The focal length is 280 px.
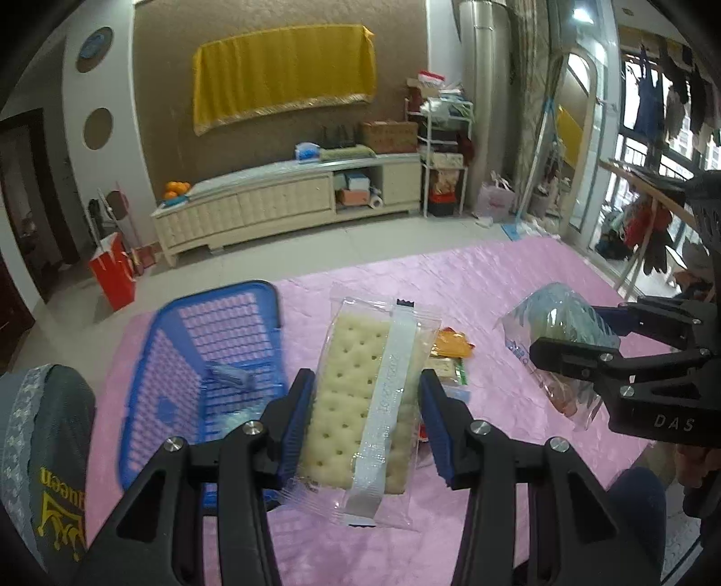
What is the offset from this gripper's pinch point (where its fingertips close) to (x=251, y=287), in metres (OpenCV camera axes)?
(-0.139, -0.052, 0.189)

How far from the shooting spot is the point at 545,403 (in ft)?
1.01

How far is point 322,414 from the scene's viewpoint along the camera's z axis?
4.17 inches

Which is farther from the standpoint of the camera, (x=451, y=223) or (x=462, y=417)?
(x=451, y=223)

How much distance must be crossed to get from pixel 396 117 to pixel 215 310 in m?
1.87

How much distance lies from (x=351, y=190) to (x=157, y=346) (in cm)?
149.2

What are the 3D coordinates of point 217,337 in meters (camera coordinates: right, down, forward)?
(-0.203, 0.050, 0.340)

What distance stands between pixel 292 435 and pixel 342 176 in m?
1.64

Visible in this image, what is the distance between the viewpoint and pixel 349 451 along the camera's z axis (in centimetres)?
9.8

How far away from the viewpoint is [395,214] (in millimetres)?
1777

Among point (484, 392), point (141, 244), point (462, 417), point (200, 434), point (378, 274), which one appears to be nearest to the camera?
point (462, 417)

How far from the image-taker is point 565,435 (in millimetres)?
267

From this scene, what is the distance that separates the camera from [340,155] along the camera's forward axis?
1421 millimetres

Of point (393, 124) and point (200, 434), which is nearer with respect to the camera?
point (200, 434)

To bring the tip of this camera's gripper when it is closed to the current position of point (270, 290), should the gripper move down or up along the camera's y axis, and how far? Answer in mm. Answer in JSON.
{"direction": "up", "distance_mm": 49}

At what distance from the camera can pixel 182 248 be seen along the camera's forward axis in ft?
4.57

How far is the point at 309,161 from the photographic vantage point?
1415mm

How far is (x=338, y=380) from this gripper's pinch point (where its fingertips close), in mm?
21

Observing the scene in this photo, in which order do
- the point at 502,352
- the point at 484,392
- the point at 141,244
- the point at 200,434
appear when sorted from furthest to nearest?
the point at 141,244, the point at 502,352, the point at 484,392, the point at 200,434

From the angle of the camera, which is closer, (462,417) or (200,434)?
(462,417)

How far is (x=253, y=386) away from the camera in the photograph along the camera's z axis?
0.34 metres

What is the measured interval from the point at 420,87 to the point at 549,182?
4.731 ft

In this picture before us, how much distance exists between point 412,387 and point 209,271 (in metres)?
1.55

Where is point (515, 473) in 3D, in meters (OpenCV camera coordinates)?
(0.039, 0.045, 0.054)

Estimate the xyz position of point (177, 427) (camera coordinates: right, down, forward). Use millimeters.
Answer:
(-220, 148, 244)

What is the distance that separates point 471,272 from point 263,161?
5.249ft

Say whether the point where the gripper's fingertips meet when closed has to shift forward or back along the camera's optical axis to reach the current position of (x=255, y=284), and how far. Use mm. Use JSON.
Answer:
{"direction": "forward", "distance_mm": 190}
